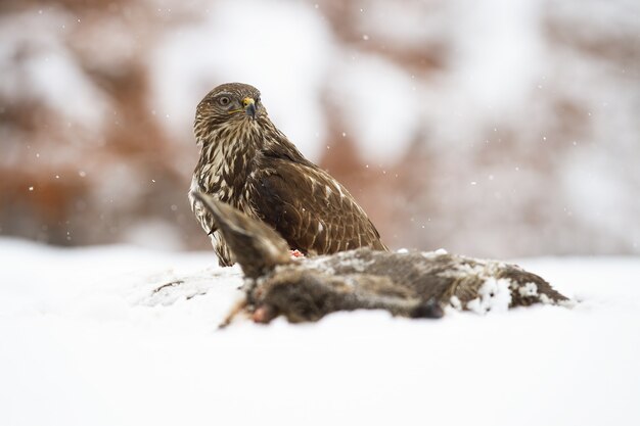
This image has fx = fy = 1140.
<question>I need the actual distance from the surface at 347,264 to the dead prey animal at 366,278, not the on-screen one. Report lengths in meters.</question>
<answer>Around 0.06 m.</answer>
<question>I want the depth gap: how far behind the surface at 451,359 is the surface at 532,297 in meters?</question>
<answer>Around 0.19 m.</answer>
<question>How far is the dead prey animal from me, looking through this camera in meters?</question>
<answer>Around 1.29 m.</answer>
